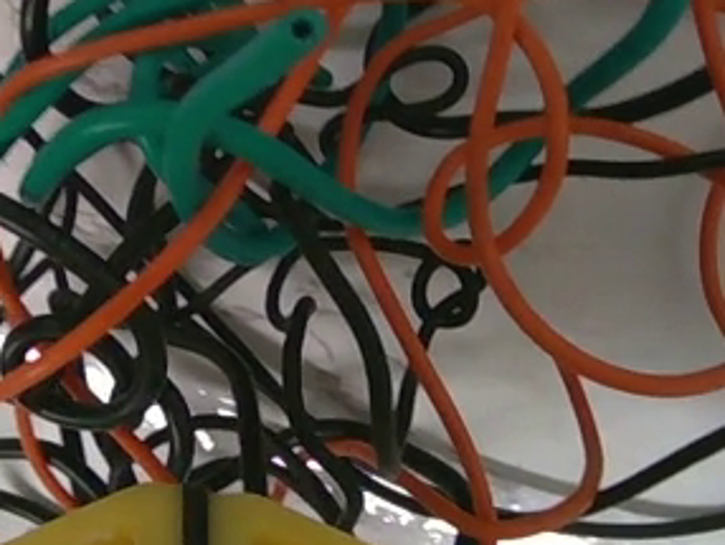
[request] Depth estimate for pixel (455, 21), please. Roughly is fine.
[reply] Around 11 centimeters.
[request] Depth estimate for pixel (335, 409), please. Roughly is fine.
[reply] Around 14 centimeters.
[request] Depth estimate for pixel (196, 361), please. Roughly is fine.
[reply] Around 14 centimeters.
